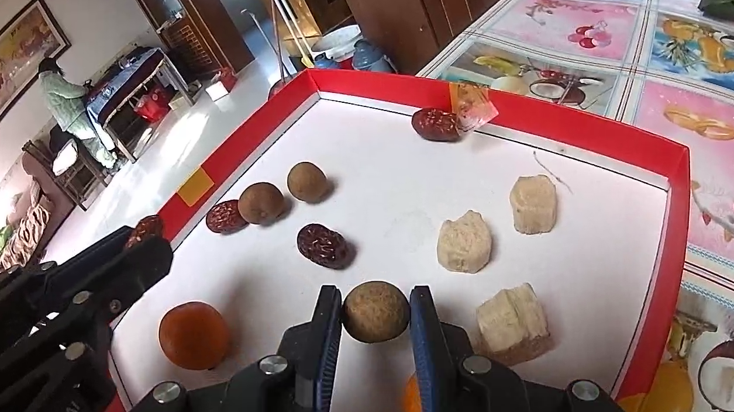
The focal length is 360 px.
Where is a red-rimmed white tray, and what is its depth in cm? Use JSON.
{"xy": [684, 182], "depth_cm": 11.0}
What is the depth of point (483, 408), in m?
0.066
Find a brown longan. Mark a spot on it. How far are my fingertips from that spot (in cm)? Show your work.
Where the fingertips would meet: at (377, 302), depth: about 12.9 cm
Brown longan: at (376, 310), depth: about 11.2 cm
Ahead = object depth - fingertip depth = 11.2 - 12.9 = -1.7 cm
Right of the fingertips: about -0.1 cm
Down from the fingertips: about -0.2 cm
Total distance = sqrt(ahead^2 + right^2 + down^2) = sqrt((-1.7)^2 + (-0.1)^2 + (-0.2)^2) = 1.7 cm
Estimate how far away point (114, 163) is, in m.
2.869
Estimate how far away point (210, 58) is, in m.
3.262
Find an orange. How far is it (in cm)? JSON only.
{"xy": [193, 336], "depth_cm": 13.7}
